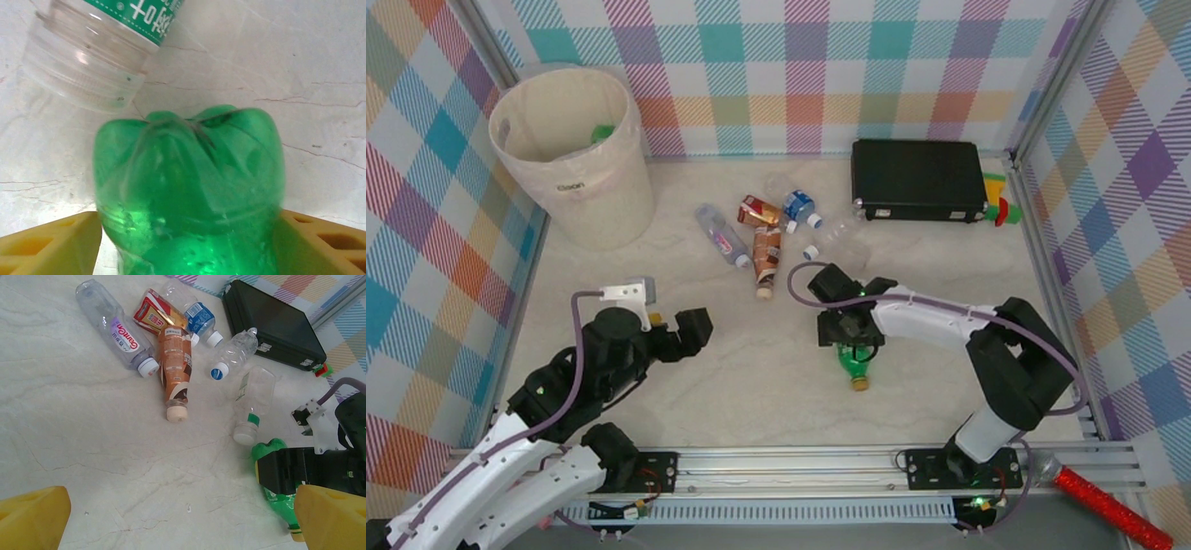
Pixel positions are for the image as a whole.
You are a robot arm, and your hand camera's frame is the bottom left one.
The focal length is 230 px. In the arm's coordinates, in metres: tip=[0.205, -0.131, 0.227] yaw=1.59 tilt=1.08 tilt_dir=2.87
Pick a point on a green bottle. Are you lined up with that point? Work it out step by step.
Green bottle: at (276, 444)
Spot straight below the gripper: (92, 532)
Gap right in the picture ≈ 0.279 m
Gap up in the picture ≈ 0.143 m
Picture right, in the arm's axes = (cos(yaw), sin(yaw)) = (cos(1.59), sin(1.59)) = (-0.019, 1.000)
Picture up, in the arm's axes = (-sin(yaw), cos(yaw)) = (-1.000, -0.019)
Move = gap right × picture right + gap up × picture up = 0.279 × (-0.019, 1.000) + 0.143 × (-1.000, -0.019) = (-0.148, 0.276) m
Goal = tip + move = (0.205, -0.131) + (-0.148, 0.276) = (0.057, 0.145) m
Length of the move = √((-0.148)² + 0.276²) = 0.313 m
Lined up (within 0.02 m)? 0.313 ≥ 0.02, so no
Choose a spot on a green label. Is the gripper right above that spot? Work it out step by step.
Green label: at (254, 419)
Spot straight below the gripper: (92, 532)
Gap right in the picture ≈ 0.237 m
Gap up in the picture ≈ 0.183 m
Picture right, in the arm's axes = (cos(yaw), sin(yaw)) = (cos(1.59), sin(1.59)) = (-0.019, 1.000)
Picture up, in the arm's axes = (-sin(yaw), cos(yaw)) = (-1.000, -0.019)
Move = gap right × picture right + gap up × picture up = 0.237 × (-0.019, 1.000) + 0.183 × (-1.000, -0.019) = (-0.188, 0.234) m
Goal = tip + move = (0.205, -0.131) + (-0.188, 0.234) = (0.017, 0.103) m
Length of the move = √((-0.188)² + 0.234²) = 0.300 m
Lined up (within 0.02 m)? 0.300 ≥ 0.02, so no
